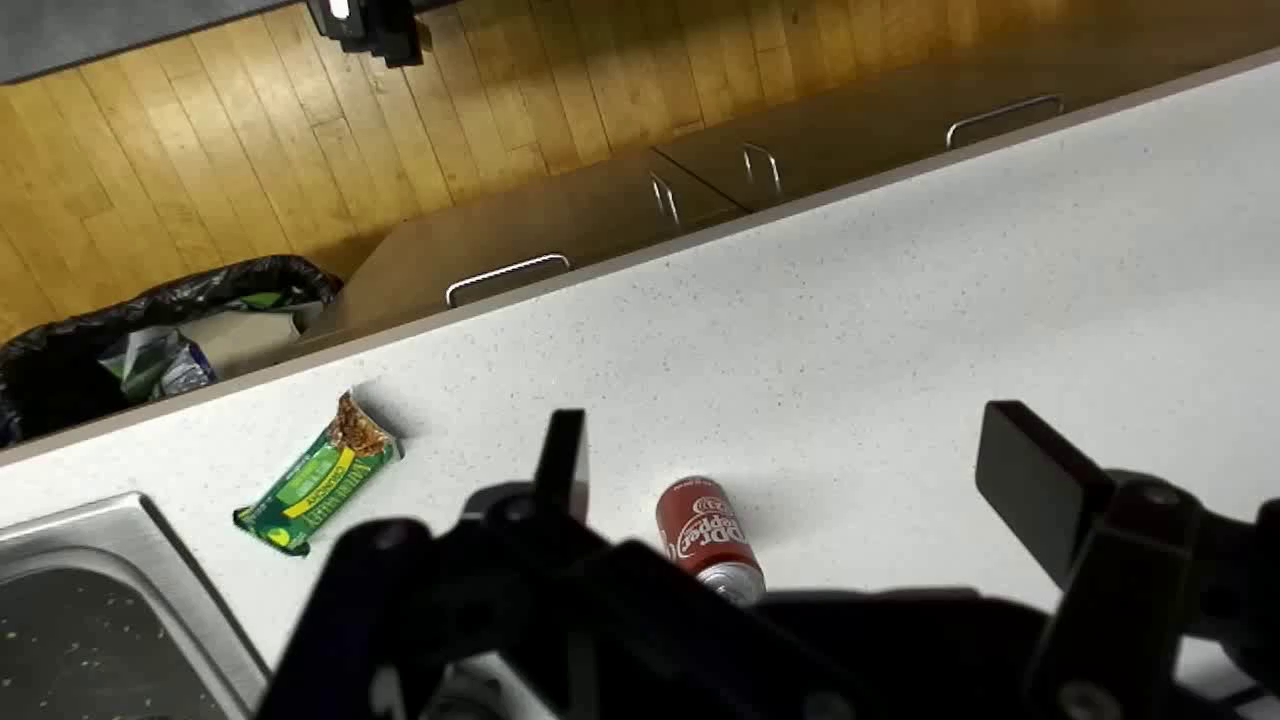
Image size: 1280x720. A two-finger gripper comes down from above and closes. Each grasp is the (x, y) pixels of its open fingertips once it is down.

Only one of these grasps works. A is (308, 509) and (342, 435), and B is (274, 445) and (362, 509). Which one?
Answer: B

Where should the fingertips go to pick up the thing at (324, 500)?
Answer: [[284, 446], [364, 499]]

